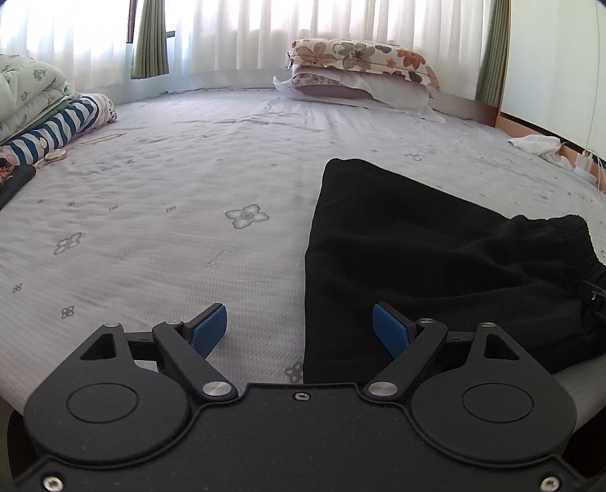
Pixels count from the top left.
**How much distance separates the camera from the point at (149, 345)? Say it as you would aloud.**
Nine centimetres.

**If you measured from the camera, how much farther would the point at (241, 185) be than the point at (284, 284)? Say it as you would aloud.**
Fourteen centimetres.

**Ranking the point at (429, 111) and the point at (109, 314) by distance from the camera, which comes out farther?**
The point at (429, 111).

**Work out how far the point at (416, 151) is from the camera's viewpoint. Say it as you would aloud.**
Fifty-six centimetres.

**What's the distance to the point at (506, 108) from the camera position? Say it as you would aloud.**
One hundred thirty centimetres.

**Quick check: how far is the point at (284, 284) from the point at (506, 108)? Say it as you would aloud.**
One hundred ninety centimetres.

